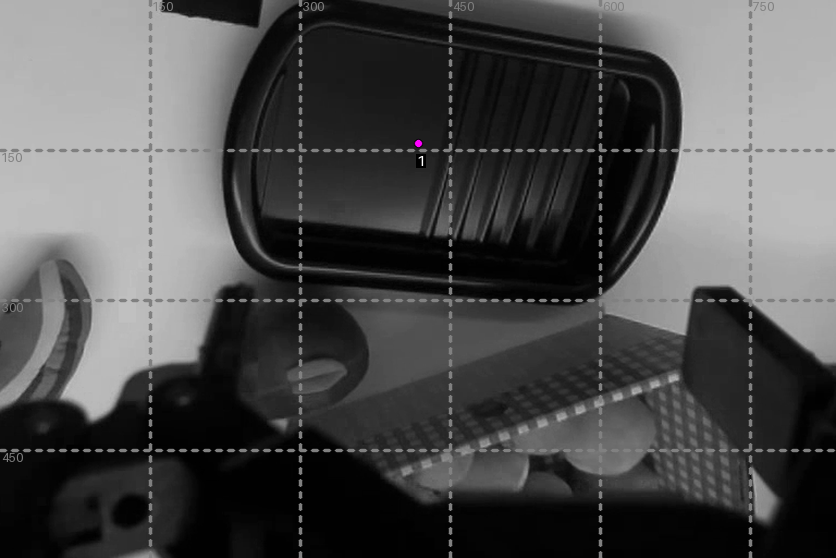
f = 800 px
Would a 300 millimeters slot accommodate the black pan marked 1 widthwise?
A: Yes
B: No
A
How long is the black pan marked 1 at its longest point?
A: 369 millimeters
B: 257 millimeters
B
